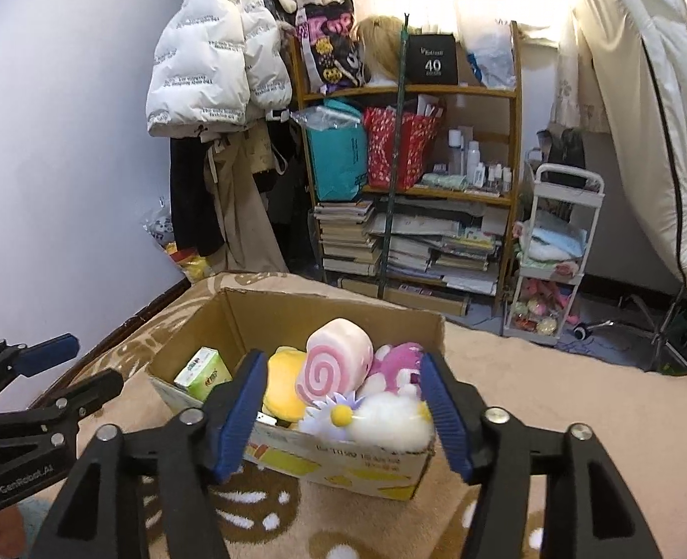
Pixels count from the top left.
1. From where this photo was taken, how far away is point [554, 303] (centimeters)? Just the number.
89.6
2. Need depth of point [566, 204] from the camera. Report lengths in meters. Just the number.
0.773
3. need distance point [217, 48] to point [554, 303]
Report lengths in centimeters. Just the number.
132.4
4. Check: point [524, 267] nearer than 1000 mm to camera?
Yes.
